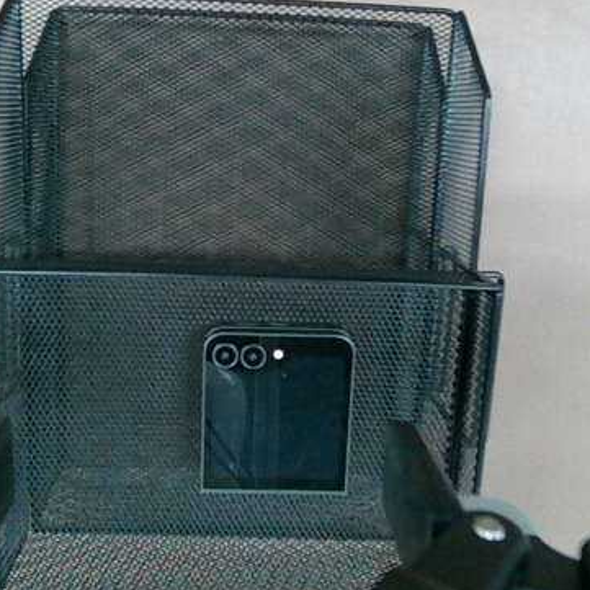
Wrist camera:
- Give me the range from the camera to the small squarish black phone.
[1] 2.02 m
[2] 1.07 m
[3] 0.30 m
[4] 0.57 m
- 3
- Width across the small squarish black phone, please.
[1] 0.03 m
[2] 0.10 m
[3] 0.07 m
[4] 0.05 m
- 3
